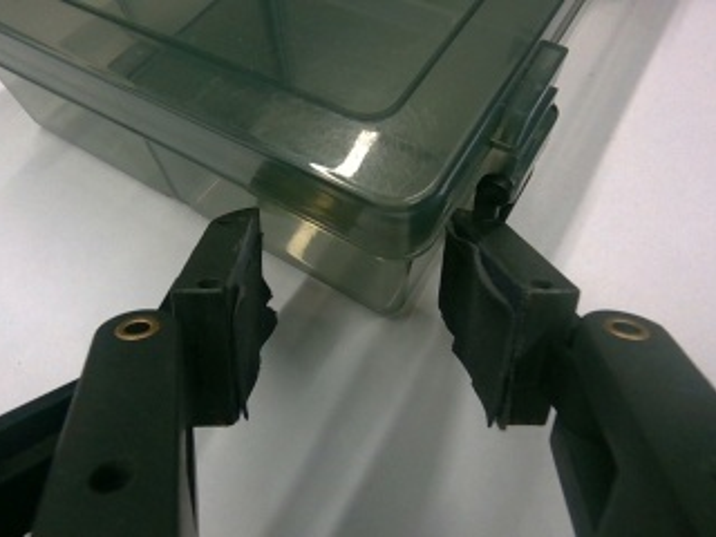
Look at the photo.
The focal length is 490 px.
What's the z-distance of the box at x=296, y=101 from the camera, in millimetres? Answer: It's roughly 82 mm from the lens.
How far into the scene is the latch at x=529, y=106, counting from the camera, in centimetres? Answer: Depth: 9.2 cm.
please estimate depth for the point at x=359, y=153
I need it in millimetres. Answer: It's 77 mm away.
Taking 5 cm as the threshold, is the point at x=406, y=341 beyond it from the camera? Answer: yes
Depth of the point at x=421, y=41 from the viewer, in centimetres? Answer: The point at x=421, y=41 sits about 9.0 cm away.
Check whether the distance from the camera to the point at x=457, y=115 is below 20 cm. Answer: yes
